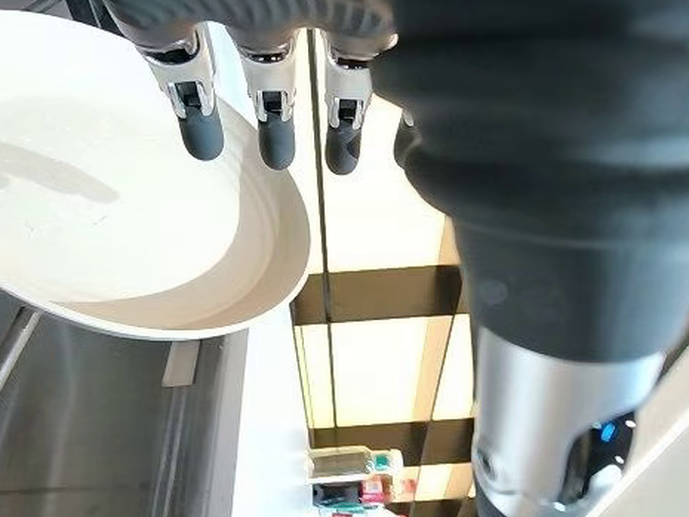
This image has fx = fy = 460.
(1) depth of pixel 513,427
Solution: 72 millimeters, roughly.
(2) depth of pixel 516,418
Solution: 71 millimeters, roughly.
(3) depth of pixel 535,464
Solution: 73 millimeters, roughly.
